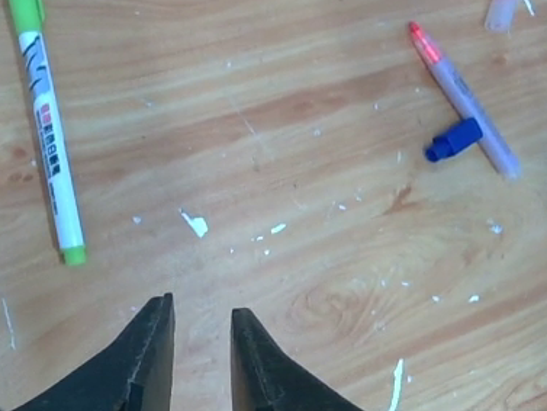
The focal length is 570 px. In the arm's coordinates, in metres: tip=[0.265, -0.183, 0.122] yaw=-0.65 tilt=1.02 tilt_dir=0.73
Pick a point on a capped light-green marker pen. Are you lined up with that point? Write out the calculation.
Capped light-green marker pen: at (44, 121)
Spot straight below the gripper: (126, 308)
Error right in the image: about -0.041 m
Error up in the image: about 0.077 m
Image right, in the arm's axes = (cos(yaw), sin(yaw)) = (cos(-0.65), sin(-0.65)) = (0.796, -0.605)
Image up, in the arm's axes = (-sin(yaw), cos(yaw)) = (0.605, 0.796)
Move = error right * image right + error up * image up = -0.041 * (0.796, -0.605) + 0.077 * (0.605, 0.796) = (0.014, 0.086) m
Target = tip + move = (0.265, -0.183) + (0.014, 0.086) = (0.279, -0.097) m
Length of the move = sqrt(0.014^2 + 0.086^2) = 0.087 m
Lined up (within 0.02 m)? 0.087 >= 0.02, so no
